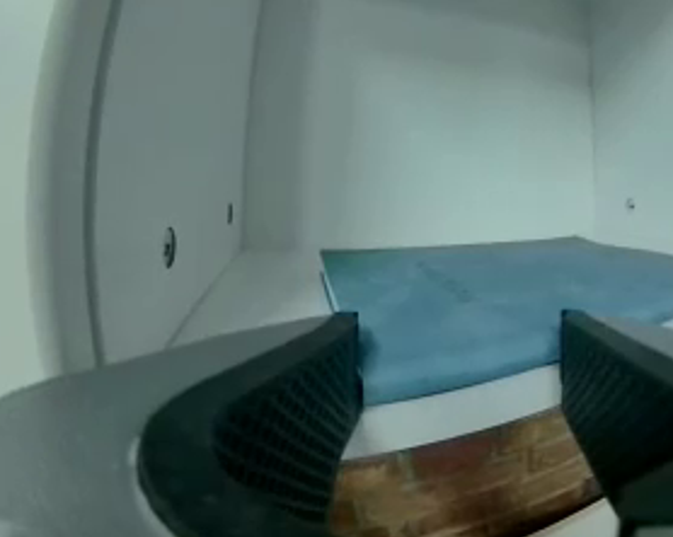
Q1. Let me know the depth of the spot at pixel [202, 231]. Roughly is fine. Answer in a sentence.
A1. From the viewpoint of this photo, the spot at pixel [202, 231] is 0.19 m away.

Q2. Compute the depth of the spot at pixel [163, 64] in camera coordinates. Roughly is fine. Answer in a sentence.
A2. In this image, the depth of the spot at pixel [163, 64] is roughly 0.11 m.

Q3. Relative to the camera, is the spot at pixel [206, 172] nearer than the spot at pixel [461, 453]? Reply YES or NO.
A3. YES

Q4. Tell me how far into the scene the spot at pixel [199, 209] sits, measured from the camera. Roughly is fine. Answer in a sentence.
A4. The distance between the lens and the spot at pixel [199, 209] is 0.19 m.

